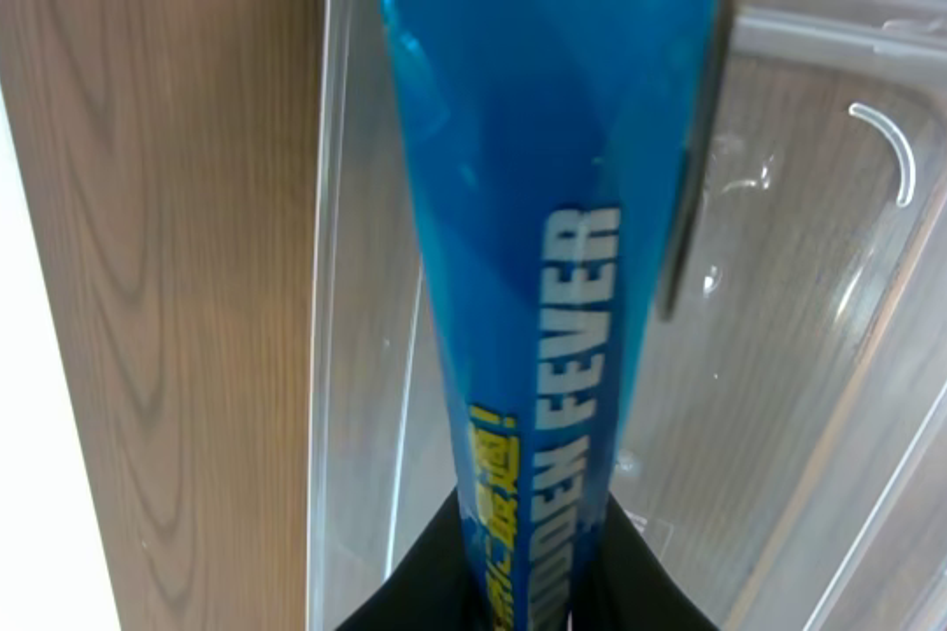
Prompt: What's the distance between the gripper's fingertips and the container at pixel (863, 397)?
A) 133 mm B) 206 mm
Response: A

